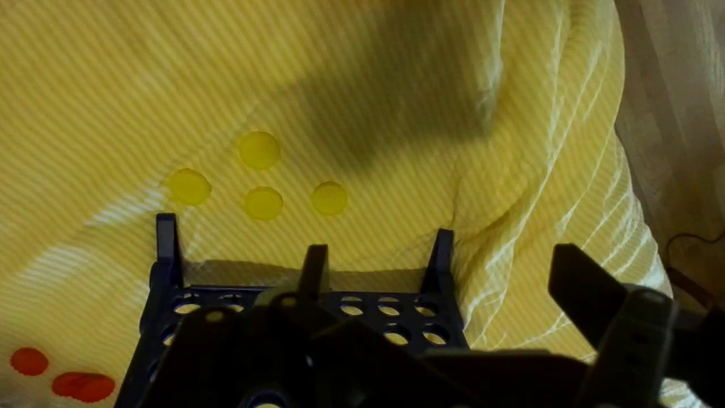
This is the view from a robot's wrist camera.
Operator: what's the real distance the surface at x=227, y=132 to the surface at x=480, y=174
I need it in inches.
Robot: approximately 8.1in
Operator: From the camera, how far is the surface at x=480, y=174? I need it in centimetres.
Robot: approximately 34.2cm
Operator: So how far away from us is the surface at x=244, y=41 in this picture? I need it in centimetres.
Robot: approximately 29.7cm
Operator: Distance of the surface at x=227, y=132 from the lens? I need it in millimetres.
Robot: approximately 330mm
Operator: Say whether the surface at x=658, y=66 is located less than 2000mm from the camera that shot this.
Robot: yes
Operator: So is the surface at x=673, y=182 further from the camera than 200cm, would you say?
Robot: no
